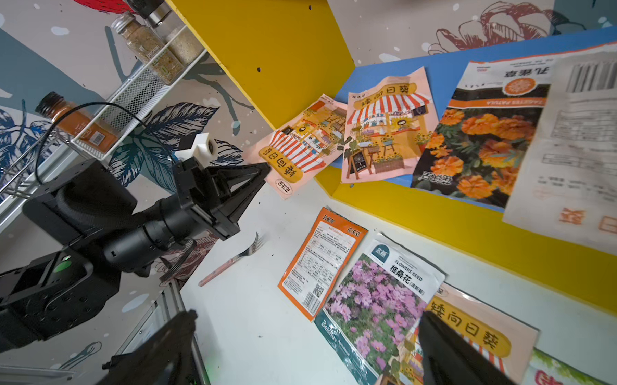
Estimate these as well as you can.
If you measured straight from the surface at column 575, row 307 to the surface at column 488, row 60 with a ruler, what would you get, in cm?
26.1
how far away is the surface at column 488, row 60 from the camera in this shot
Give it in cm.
27.0
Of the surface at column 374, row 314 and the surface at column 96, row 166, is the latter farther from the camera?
No
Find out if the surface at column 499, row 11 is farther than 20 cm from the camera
Yes
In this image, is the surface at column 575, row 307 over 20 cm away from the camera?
Yes
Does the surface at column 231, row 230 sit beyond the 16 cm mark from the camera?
Yes
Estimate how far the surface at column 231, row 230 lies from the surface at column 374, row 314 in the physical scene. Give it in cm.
22.5
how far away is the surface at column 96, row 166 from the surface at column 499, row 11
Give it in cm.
61.2
